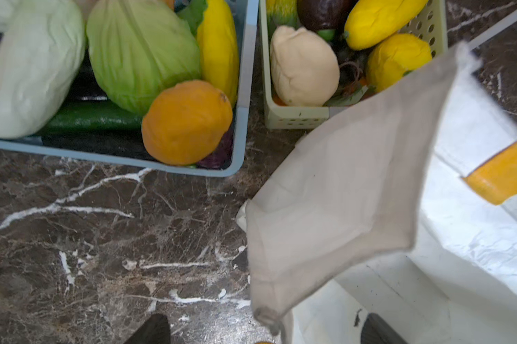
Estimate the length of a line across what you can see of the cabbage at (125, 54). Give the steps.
True size ≈ 8.9 cm
Endpoints: (94, 74), (180, 19)
Size in the image = √((180 − 94)² + (74 − 19)²) = 102 px
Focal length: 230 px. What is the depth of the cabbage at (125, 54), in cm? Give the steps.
Distance from the camera = focal length × true size ÷ size in the image = 230 × 8.9 ÷ 102 = 20.1 cm
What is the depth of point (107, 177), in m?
0.289
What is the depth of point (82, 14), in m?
0.221
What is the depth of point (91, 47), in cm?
20.0
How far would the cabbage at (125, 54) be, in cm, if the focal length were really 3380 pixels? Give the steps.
Distance from the camera = focal length × true size ÷ size in the image = 3380 × 8.9 ÷ 102 = 294.9 cm
